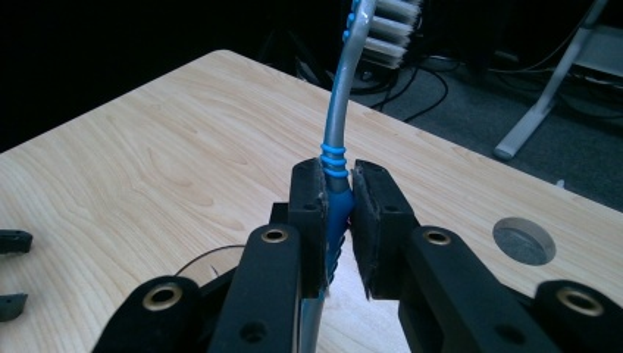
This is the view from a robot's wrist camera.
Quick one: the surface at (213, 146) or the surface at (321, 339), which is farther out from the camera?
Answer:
Looking at the surface at (321, 339) and the surface at (213, 146), the one further back is the surface at (213, 146).
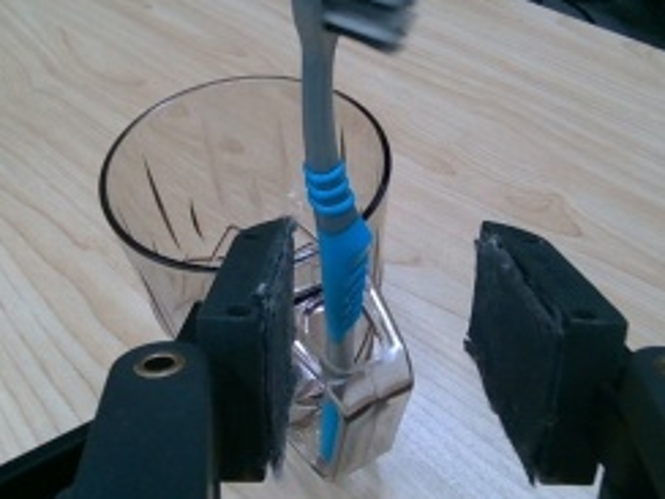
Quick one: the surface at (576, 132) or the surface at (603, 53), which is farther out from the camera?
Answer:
Looking at the surface at (603, 53) and the surface at (576, 132), the one further back is the surface at (603, 53).
